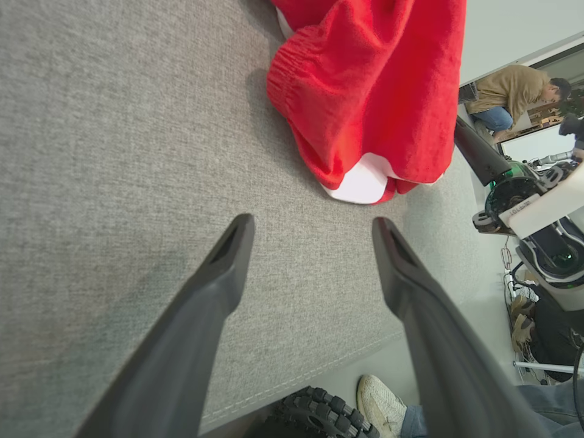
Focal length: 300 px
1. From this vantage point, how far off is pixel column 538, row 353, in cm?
~190.1 centimetres
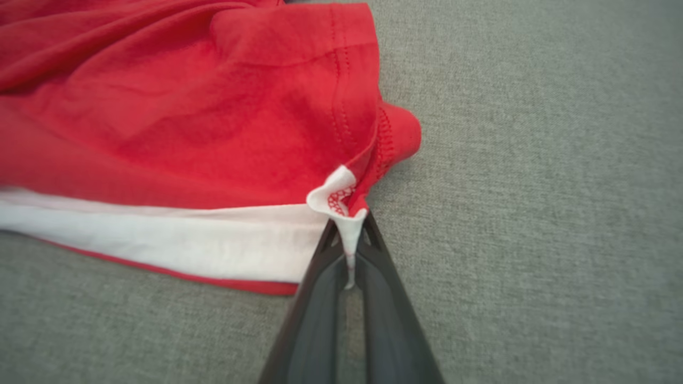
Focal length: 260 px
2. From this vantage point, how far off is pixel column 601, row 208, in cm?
~10.2 centimetres
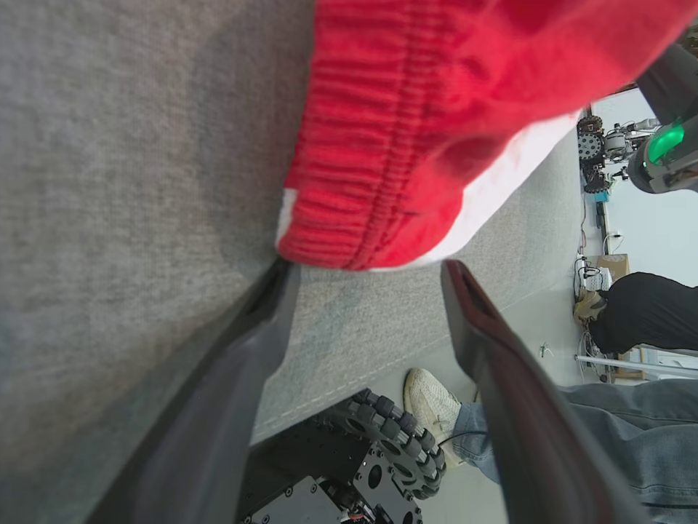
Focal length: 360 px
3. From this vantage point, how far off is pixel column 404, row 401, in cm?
~73.9 centimetres
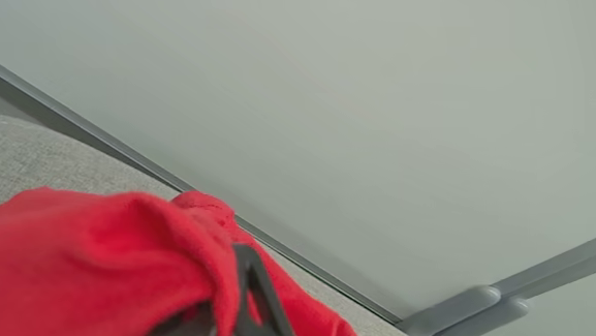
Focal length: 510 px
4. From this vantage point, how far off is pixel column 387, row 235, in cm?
~68.4 centimetres
